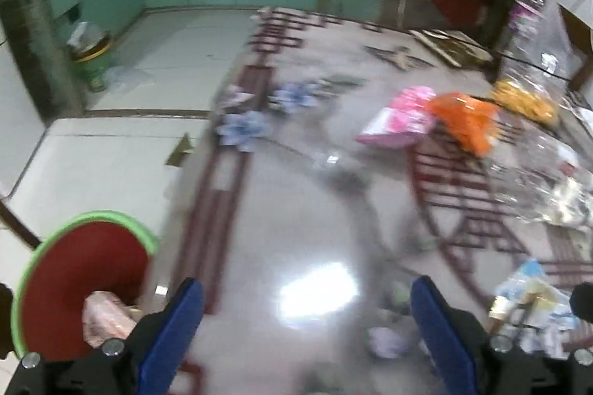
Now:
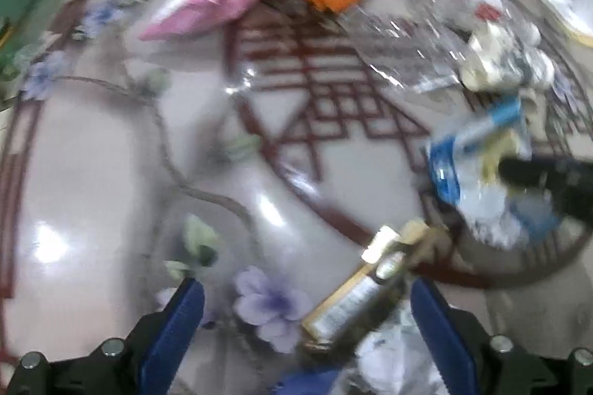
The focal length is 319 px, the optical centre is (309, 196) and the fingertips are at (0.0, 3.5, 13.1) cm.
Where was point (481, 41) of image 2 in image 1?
[561, 190]
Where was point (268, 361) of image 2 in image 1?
[436, 381]
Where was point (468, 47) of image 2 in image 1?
[553, 193]
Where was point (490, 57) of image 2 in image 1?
[566, 202]
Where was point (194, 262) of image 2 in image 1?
[398, 312]
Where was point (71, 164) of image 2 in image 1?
[290, 219]
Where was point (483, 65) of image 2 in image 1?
[561, 208]
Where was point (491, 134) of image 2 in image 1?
[561, 257]
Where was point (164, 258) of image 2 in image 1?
[377, 306]
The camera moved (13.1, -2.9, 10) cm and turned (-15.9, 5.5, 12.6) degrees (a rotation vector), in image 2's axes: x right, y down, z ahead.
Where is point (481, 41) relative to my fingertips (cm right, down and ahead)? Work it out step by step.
Match in image 1: (561, 190)
Lens distortion: too large to triangulate
Depth: about 23.5 cm
Right of the camera: about 15.7 cm
Down from the camera: about -14.2 cm
From the fingertips = (right, down, depth) - fingertips = (15.7, -14.2, 23.5) - (0.0, 3.5, 13.1) = (15.7, -17.7, 10.4) cm
Between the fingers? no
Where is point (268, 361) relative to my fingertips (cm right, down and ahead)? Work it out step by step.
Match in image 1: (436, 381)
Lens distortion: too large to triangulate
Depth: about 16.1 cm
Right of the camera: about -2.3 cm
Down from the camera: about 9.3 cm
From the fingertips = (right, down, depth) - fingertips = (-2.3, 9.3, 16.1) - (0.0, 3.5, 13.1) = (-2.3, 5.8, 3.0) cm
Between the fingers? no
